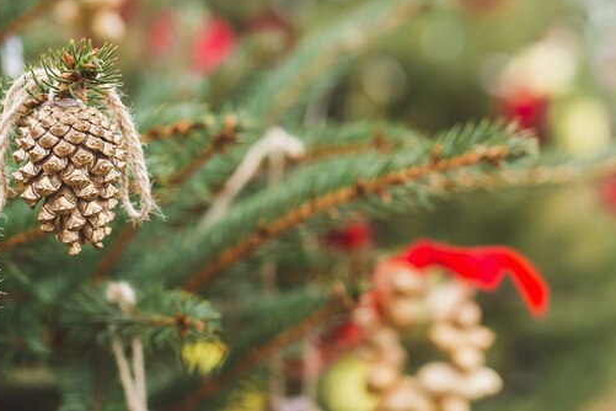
The real-world width of the red ribbon at pixel (x=483, y=268) is close to 21 mm.
The true width of the painted pine cone is 40 mm.
Out of the painted pine cone and the red ribbon at pixel (x=483, y=268), the one further from the camera is the red ribbon.
